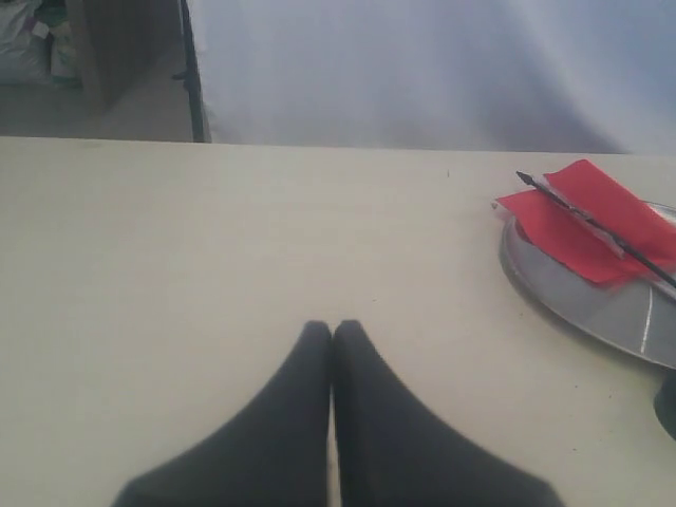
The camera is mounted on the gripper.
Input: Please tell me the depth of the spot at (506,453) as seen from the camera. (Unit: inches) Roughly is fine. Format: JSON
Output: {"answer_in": 12}
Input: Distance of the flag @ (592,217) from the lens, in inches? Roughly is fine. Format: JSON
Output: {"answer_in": 20}
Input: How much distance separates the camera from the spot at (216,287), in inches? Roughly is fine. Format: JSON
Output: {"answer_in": 16}
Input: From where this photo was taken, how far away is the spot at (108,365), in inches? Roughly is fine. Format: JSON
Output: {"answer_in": 13}
